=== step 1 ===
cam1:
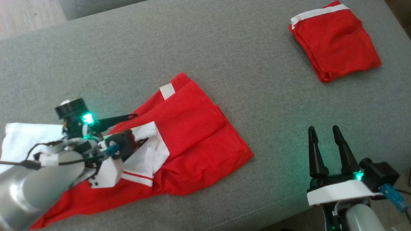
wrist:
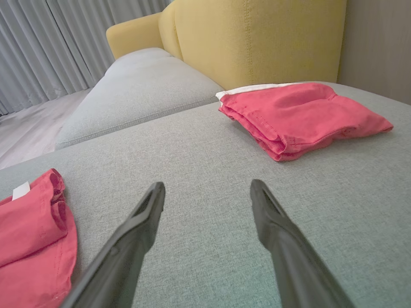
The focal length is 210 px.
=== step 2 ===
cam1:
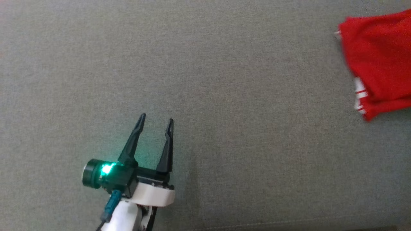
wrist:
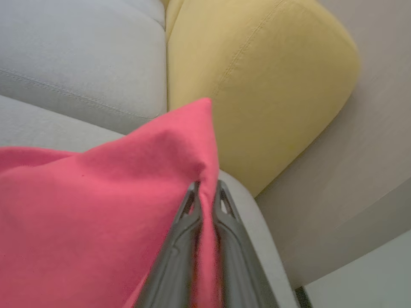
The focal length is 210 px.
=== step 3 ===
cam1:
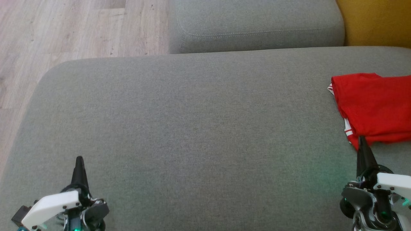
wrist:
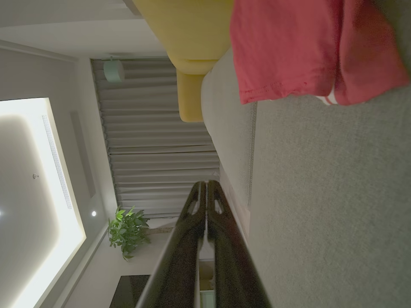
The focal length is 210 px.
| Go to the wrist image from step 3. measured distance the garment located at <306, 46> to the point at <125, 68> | 3.775 meters |
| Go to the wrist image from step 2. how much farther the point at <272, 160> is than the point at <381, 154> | 0.121 meters |
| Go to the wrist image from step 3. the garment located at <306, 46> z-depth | 0.149 meters |
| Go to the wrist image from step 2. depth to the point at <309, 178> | 0.501 meters |
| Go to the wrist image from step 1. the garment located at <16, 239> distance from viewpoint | 0.184 meters |
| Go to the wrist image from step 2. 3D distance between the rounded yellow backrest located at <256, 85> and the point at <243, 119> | 0.068 meters |
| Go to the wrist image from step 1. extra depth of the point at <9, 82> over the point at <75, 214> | 2.795 meters |
